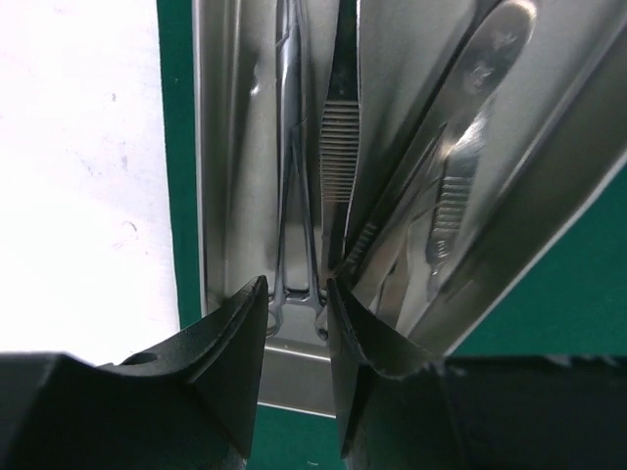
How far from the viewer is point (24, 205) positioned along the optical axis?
150 millimetres

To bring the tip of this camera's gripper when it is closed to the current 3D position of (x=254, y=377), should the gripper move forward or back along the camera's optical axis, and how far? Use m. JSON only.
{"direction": "back", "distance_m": 0.040}

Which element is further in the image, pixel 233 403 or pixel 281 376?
pixel 281 376

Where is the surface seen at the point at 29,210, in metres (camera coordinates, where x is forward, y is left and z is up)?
(0.152, 0.112, 0.012)

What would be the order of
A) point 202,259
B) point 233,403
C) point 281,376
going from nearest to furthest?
point 233,403 < point 202,259 < point 281,376

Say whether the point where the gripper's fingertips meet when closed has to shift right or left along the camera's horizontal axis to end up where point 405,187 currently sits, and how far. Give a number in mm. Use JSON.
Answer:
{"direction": "right", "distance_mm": 34}

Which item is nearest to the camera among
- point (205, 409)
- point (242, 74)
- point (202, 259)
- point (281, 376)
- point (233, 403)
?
point (205, 409)

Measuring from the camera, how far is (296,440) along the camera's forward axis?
29.3cm

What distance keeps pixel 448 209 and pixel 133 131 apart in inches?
4.04

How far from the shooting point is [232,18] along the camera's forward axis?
0.304 feet

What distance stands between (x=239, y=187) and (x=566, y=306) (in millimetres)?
137

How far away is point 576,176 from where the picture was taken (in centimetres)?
9.9

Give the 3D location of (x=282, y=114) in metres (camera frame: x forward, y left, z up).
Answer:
(0.107, 0.008, 0.035)

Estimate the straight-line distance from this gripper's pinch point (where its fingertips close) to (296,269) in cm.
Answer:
0.5

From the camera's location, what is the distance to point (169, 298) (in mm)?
182

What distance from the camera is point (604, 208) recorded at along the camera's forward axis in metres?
0.12

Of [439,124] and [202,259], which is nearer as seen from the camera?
[439,124]

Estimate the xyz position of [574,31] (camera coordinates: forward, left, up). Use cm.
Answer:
(8.7, -6.0, 4.8)

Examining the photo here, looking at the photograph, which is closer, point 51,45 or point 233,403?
point 233,403

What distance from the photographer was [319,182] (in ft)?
0.39

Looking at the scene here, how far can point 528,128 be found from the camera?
4.10 inches

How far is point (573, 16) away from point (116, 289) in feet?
0.64

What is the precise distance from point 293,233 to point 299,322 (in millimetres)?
59

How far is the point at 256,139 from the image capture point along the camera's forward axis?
117 mm

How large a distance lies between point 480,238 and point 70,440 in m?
0.12

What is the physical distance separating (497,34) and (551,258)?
84mm

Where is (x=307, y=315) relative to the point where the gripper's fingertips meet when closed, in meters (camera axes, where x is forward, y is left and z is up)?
(0.026, -0.003, -0.017)
